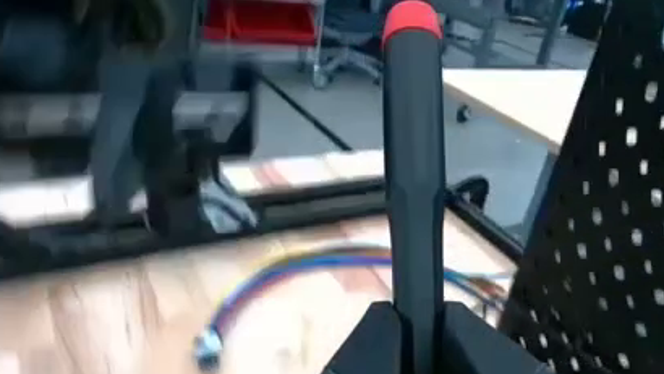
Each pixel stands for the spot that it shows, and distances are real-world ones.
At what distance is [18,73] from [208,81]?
75 millimetres

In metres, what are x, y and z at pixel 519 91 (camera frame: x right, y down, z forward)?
(0.512, -0.259, 1.413)

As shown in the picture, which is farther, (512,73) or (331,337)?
(512,73)

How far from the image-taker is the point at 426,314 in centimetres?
9.6

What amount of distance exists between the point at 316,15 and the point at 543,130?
8.843 feet

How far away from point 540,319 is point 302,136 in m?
2.628

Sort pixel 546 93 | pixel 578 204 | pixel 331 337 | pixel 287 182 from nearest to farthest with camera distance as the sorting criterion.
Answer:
pixel 578 204 < pixel 331 337 < pixel 287 182 < pixel 546 93

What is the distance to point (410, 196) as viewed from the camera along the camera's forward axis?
10.3 cm

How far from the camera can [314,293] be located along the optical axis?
0.539 metres

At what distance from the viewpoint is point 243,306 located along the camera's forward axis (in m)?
0.508

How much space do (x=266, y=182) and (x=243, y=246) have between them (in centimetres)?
15.1

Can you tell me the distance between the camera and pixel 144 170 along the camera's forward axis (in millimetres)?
228

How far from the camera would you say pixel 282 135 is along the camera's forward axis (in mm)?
2920

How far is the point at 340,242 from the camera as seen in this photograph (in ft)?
2.059

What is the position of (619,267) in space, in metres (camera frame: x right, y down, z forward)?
(0.170, 0.048, 0.293)

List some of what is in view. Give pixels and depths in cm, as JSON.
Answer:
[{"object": "screwdriver", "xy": [413, 178], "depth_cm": 10.4}]

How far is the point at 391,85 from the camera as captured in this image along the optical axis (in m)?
0.110

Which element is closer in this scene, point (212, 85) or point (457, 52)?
point (212, 85)
